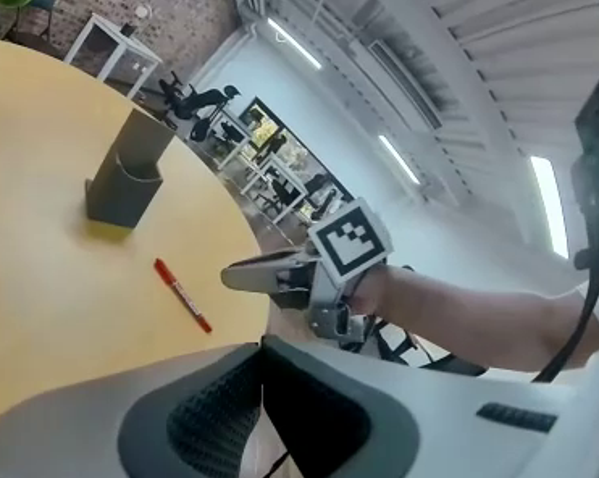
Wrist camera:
Which of the surface at 141,131 and the surface at 302,117 is at the front, depth-wise?
Answer:
the surface at 141,131
Assess if the holder seen at 128,176 is at a larger distance from the camera than the marker seen at 181,294. Reply YES or NO.
Answer:
NO
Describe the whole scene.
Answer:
A tilted wide-angle view shows a round-edged yellowish table with a red pen and a dark grey open container on it. A person's arm reaches in from the right with a gripper bearing a black-and-white square tag, and another gripper's jaws are at the bottom. Behind them is a bright room with desks, chairs, a brick wall and strip lights on a white ceiling.
how far behind the surface at 160,212, depth-wise, is the surface at 351,58?
Answer:
2.48 m
Calculate the distance from the surface at 305,81 to the marker seen at 181,294.
Answer:
4.95 m
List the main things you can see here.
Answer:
There is a yellowish table, a red pen, a dark grey holder, grippers, a person's arm, and office desks and chairs.
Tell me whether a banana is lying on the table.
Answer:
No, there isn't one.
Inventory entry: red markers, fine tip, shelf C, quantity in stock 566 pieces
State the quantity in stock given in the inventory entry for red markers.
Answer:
The entry lists 566 pieces in stock.
